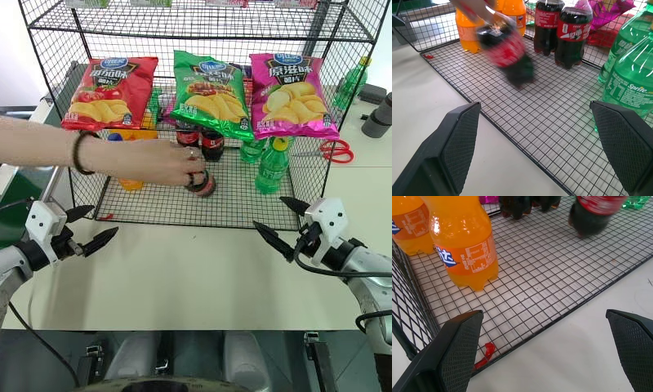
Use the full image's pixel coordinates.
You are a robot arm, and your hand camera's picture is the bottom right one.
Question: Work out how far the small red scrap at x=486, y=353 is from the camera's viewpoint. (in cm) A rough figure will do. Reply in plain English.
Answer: I'd estimate 18 centimetres.

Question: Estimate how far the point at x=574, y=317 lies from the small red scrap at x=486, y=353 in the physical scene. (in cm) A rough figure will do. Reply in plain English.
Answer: Just about 10 centimetres.

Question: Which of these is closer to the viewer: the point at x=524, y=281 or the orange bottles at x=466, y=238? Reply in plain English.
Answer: The nearer one is the orange bottles at x=466, y=238.

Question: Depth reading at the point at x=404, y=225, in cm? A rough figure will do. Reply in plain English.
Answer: It's about 25 centimetres away.

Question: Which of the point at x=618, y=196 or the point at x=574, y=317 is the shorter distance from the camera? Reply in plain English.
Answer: The point at x=574, y=317 is closer to the camera.

